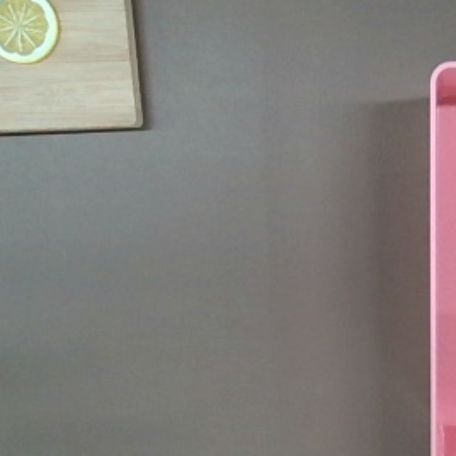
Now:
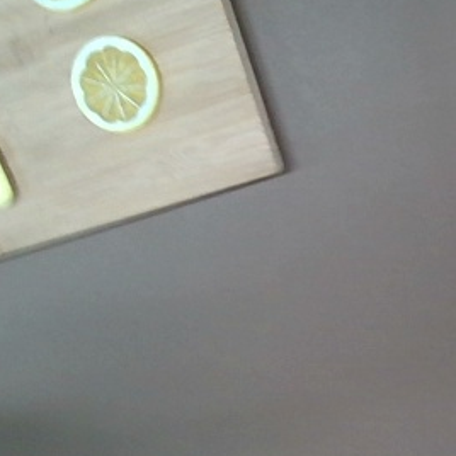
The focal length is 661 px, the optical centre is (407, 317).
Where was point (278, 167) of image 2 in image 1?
[138, 122]
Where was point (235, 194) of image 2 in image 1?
[98, 136]
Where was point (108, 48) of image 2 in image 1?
out of view
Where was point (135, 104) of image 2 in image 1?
[33, 44]
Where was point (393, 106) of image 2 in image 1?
[237, 100]
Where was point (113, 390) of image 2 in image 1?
out of view
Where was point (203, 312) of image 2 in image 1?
[47, 224]
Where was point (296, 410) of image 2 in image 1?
[107, 323]
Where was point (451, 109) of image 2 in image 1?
[279, 114]
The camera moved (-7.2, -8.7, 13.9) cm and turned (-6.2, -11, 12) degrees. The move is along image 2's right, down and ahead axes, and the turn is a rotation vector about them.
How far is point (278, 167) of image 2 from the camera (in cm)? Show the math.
Match in image 1: (138, 122)
Lens distortion: small
Without the rotation = (138, 122) rotated by (6.2, 11, -12) degrees = (230, 103)
Parallax in y = 103 - 167 = -64 px
Pixels from centre = 103 - 317 = -214 px
Depth = (focal length × move down - pixels from centre × move ahead) / parallax = (661 × (-8.7) - (-214) × 13.9) / (-64) = (-5750.7 - (-2974.6)) / (-64) = -2776.1 / (-64) = 43.4 cm
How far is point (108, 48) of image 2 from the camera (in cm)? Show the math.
Match in image 1: out of view, so can't triangulate
Estimated depth ≈ 41.9 cm
